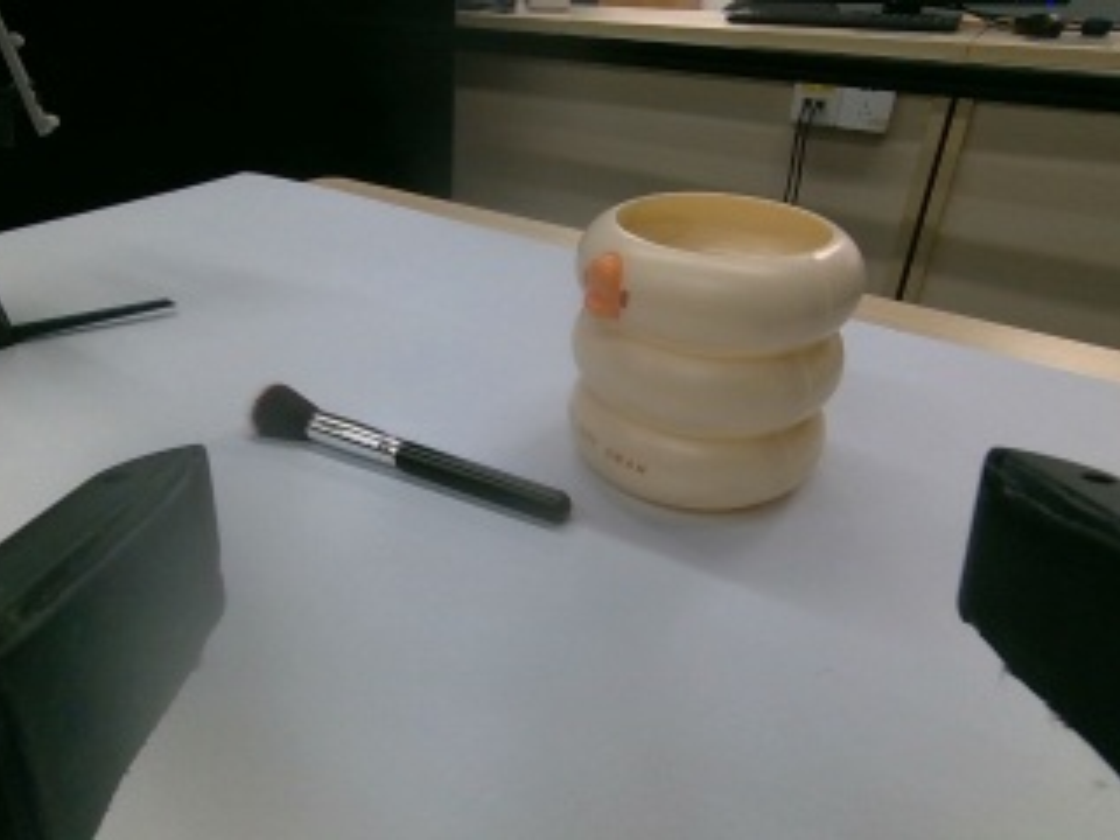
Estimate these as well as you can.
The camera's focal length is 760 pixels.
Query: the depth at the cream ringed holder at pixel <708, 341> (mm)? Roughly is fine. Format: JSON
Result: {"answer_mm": 246}
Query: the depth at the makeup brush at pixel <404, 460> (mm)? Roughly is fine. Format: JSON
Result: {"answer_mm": 301}
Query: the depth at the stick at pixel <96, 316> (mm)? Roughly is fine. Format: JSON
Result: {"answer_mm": 420}
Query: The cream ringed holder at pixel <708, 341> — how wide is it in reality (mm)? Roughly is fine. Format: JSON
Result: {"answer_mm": 94}
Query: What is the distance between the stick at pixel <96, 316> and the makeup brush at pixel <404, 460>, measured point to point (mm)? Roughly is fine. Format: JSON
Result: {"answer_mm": 236}
